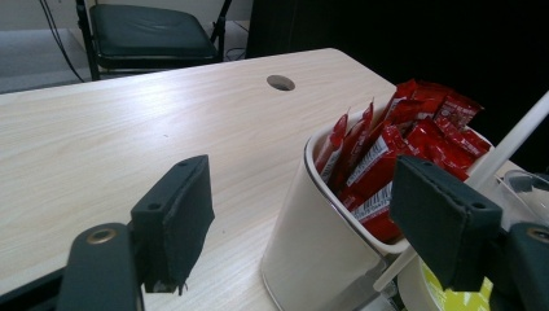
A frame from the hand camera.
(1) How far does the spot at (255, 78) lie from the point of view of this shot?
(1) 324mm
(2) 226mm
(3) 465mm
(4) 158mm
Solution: (3)
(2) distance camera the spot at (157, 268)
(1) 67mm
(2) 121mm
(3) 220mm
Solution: (1)
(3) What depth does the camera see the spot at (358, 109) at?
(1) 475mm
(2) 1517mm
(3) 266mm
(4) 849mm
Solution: (1)
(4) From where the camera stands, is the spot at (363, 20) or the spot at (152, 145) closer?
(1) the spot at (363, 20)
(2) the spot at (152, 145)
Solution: (2)
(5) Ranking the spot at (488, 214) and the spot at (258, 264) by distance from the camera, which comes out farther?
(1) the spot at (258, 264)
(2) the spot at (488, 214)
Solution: (1)
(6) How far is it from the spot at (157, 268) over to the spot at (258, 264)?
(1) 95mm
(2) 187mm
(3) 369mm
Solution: (2)
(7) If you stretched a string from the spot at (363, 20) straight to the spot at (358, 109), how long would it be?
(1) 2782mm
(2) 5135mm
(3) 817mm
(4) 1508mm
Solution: (3)
